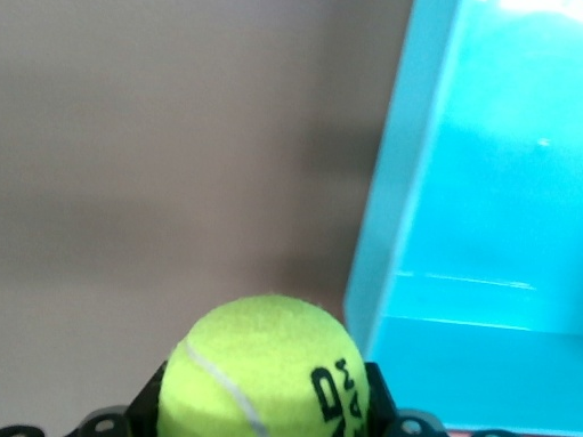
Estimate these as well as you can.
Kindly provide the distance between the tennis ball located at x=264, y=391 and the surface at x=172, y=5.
22.9 cm.

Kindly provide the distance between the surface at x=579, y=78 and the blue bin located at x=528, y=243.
12.1 cm.

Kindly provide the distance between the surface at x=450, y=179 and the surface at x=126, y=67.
22.4 cm.

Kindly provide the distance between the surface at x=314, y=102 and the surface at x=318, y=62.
2.4 cm.

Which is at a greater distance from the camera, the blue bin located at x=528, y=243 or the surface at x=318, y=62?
The blue bin located at x=528, y=243.

